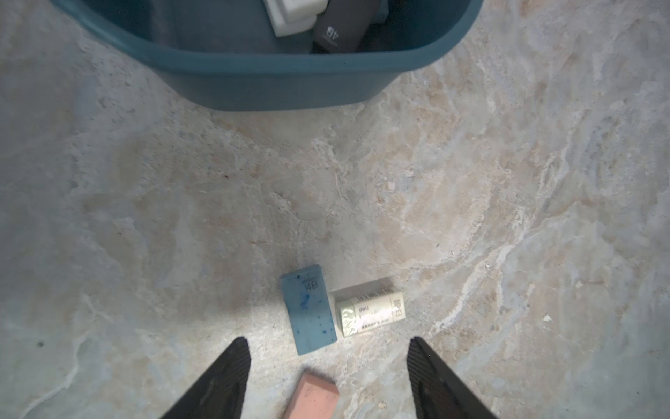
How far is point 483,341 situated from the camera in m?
0.180

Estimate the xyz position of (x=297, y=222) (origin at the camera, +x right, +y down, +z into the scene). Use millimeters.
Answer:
(-20, 6, 145)

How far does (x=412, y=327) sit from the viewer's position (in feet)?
0.543

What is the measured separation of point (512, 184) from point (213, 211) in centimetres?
21.7

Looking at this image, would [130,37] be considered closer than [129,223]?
Yes

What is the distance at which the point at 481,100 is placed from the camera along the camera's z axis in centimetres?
17.6

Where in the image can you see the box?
[275, 84]

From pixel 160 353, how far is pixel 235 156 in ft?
0.362

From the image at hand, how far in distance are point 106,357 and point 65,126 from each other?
114 millimetres

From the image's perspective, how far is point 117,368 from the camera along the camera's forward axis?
0.410 ft

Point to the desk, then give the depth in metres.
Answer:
(144,218), 0.127 metres

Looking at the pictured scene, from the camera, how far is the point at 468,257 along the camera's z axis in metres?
0.176

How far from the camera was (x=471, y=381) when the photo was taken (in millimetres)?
178

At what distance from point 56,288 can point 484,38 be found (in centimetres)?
30.6

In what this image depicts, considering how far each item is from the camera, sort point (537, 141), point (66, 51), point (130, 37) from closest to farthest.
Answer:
point (130, 37) → point (66, 51) → point (537, 141)

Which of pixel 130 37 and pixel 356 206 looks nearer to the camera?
pixel 130 37

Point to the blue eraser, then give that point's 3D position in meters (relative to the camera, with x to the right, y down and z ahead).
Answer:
(307, 308), at (-0.013, 0.052, 0.138)

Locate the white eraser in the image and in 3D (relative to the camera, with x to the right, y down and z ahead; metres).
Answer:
(370, 308), at (0.025, 0.055, 0.145)

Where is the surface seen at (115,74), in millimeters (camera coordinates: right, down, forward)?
(-112, -68, 122)

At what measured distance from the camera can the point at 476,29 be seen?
0.573ft

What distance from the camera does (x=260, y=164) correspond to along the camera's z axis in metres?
0.140
